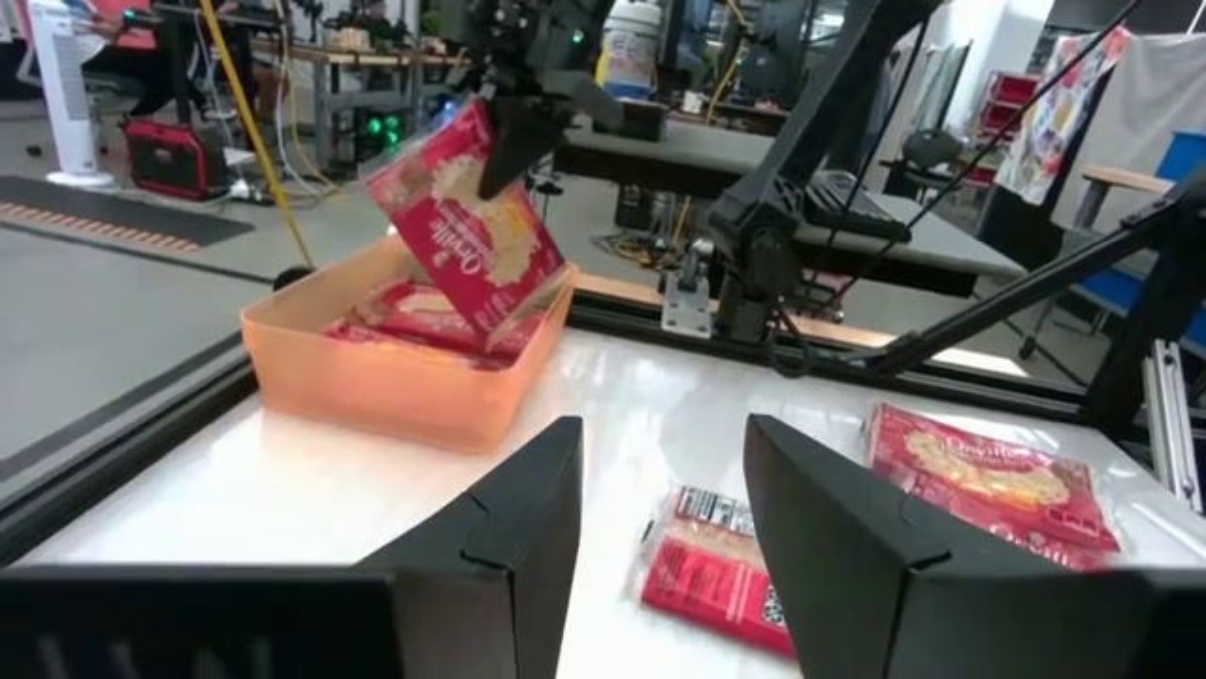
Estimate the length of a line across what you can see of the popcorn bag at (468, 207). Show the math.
Physical size ≈ 15.3 cm
Edges: (420, 140), (534, 300)
Size in pixels = √((534 − 420)² + (300 − 140)²) = 196 px
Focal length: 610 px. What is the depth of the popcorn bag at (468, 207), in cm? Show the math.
Distance from the camera = focal length × physical size ÷ size in pixels = 610 × 15.3 ÷ 196 = 47.6 cm
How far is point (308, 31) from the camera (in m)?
4.314
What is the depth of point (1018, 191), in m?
3.867
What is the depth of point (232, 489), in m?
0.346
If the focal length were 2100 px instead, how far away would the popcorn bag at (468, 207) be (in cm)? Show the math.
Distance from the camera = focal length × physical size ÷ size in pixels = 2100 × 15.3 ÷ 196 = 163.9 cm
